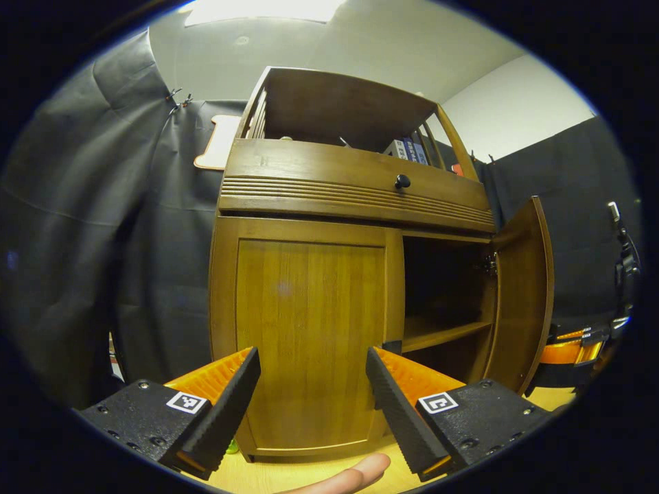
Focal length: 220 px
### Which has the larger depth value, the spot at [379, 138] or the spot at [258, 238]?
The spot at [379, 138].

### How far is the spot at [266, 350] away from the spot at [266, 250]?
137mm.

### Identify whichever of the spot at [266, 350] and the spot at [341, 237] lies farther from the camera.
The spot at [341, 237].

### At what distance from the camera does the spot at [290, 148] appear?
292mm.

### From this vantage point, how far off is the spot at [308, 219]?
277mm.

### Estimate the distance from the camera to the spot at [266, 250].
250mm.

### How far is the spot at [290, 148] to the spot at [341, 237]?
168mm.

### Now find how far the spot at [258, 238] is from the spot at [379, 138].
652mm.

